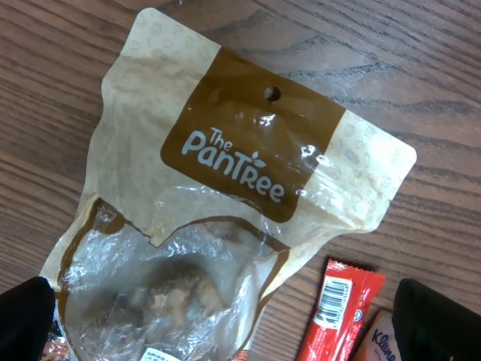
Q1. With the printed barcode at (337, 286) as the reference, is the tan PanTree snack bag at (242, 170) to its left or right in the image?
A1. left

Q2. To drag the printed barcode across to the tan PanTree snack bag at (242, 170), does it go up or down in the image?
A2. up

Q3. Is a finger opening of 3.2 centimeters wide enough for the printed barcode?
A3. Yes

